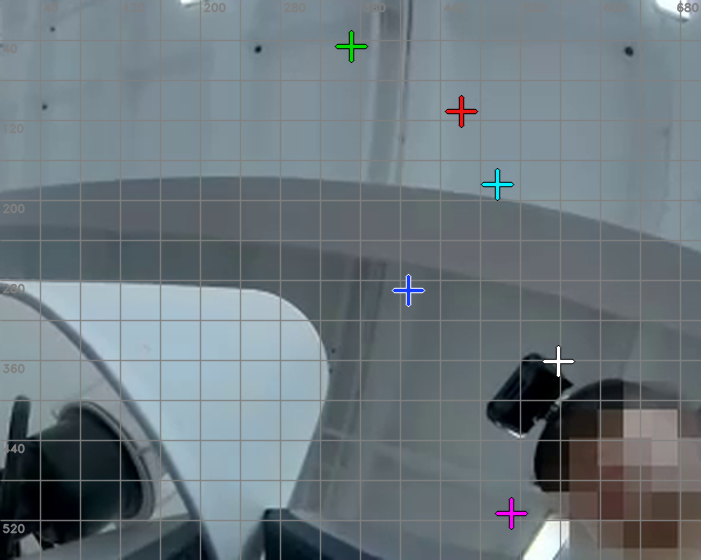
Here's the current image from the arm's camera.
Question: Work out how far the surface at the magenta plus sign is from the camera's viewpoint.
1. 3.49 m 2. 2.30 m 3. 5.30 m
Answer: 2.

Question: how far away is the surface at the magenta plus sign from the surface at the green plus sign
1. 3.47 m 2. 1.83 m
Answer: 1.

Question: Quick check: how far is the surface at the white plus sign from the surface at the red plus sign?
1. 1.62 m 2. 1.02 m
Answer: 1.

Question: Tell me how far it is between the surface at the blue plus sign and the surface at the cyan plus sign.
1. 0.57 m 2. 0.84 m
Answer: 2.

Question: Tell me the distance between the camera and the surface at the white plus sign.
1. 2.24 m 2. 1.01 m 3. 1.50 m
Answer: 1.

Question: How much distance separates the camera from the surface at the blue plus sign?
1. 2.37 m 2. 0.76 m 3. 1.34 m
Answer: 1.

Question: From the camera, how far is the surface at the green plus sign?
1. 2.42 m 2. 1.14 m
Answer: 1.

